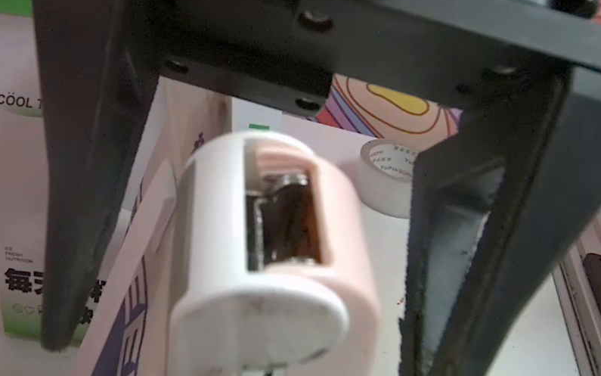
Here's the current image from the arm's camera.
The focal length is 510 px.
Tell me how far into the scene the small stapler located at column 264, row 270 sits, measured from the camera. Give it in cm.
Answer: 8.9 cm
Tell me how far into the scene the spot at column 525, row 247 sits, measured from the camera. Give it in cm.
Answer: 11.8 cm
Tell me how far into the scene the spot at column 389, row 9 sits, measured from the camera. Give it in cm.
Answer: 10.6 cm
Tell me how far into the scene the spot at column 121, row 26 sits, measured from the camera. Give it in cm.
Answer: 10.0 cm
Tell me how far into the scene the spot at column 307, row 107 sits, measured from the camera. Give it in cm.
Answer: 14.0 cm
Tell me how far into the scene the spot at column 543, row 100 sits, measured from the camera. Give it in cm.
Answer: 11.8 cm
